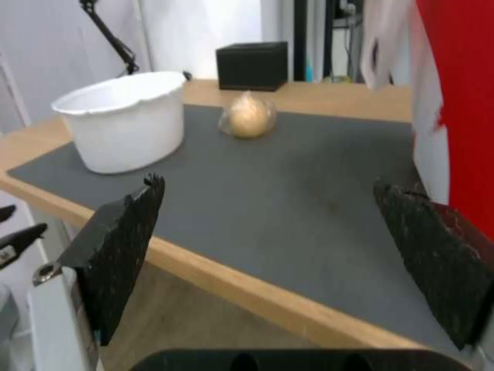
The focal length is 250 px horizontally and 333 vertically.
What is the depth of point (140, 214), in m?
0.10
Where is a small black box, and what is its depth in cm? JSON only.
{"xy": [252, 64], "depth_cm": 74.4}
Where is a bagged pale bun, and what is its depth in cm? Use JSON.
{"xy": [249, 116], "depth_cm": 48.7}
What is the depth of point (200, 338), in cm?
110.7
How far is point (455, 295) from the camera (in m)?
0.08
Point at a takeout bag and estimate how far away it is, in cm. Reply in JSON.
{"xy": [458, 102], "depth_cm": 17.1}
